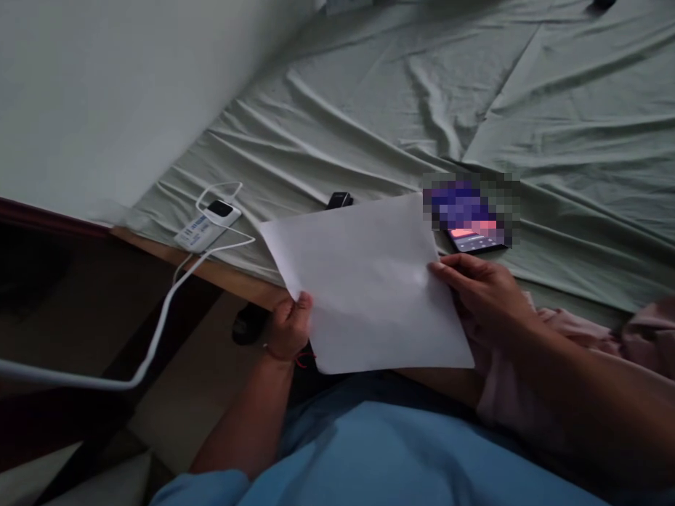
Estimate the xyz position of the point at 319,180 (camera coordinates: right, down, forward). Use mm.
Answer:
(-37, -192, 467)

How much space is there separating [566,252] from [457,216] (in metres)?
0.16

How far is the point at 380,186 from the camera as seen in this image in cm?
42.9

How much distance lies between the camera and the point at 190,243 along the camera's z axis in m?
0.47

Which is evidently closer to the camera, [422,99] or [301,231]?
[301,231]

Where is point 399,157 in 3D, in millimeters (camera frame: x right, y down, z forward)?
(118, -239, 441)

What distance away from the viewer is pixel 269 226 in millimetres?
291

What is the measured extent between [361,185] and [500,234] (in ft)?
0.85

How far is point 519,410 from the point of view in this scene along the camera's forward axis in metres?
0.25

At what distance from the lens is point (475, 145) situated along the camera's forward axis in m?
0.40

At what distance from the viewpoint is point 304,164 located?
49.0 centimetres

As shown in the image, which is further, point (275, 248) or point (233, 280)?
point (233, 280)

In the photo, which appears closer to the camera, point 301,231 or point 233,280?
point 301,231

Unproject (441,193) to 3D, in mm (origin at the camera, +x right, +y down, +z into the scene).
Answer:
(168, -126, 371)

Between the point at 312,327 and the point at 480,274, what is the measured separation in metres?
0.24

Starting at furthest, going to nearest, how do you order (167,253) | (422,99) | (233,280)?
(167,253), (422,99), (233,280)

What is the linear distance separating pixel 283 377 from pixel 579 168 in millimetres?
593

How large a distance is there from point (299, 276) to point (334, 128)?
46.2 centimetres

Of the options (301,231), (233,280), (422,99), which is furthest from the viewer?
(422,99)

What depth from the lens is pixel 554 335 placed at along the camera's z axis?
0.725 feet

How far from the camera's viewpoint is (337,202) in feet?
1.30

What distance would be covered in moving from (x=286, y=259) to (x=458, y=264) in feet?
0.73

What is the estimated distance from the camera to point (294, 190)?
18.93 inches
